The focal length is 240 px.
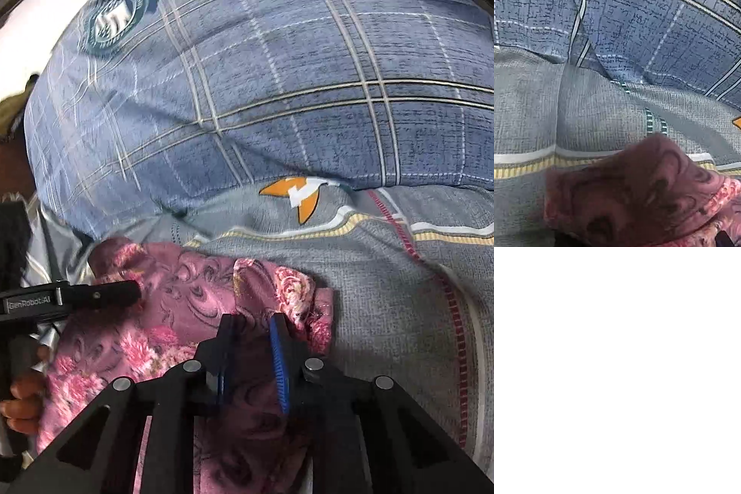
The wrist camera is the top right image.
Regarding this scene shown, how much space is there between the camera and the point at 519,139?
0.452ft

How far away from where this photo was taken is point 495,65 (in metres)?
0.161

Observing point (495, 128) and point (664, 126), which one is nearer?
point (495, 128)

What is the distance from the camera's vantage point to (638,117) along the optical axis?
177mm

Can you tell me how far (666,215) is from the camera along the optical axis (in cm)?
9.5

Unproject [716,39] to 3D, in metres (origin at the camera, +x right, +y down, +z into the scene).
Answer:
(0.075, -0.070, 0.168)

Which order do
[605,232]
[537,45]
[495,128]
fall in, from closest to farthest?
[605,232]
[495,128]
[537,45]

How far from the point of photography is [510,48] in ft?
0.561

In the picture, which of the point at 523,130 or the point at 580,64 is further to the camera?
the point at 580,64

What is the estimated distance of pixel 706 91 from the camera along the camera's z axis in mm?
200

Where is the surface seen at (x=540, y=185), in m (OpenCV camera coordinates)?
(-0.046, 0.034, 0.130)

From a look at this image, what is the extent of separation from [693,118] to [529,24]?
0.509 ft

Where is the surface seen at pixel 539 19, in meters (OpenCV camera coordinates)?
(-0.059, -0.081, 0.161)

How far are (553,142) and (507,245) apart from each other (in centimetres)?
6.8

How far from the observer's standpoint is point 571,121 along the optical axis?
160 millimetres

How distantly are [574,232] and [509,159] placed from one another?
0.062 metres

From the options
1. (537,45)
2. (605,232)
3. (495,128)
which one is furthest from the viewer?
(537,45)

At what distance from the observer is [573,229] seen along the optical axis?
99 mm

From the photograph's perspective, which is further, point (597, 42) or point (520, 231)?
point (597, 42)

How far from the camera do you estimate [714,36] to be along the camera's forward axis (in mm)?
168

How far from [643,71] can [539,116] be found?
8.9 centimetres

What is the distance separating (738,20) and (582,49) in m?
0.122

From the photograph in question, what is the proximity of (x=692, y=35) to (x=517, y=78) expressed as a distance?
0.133 m
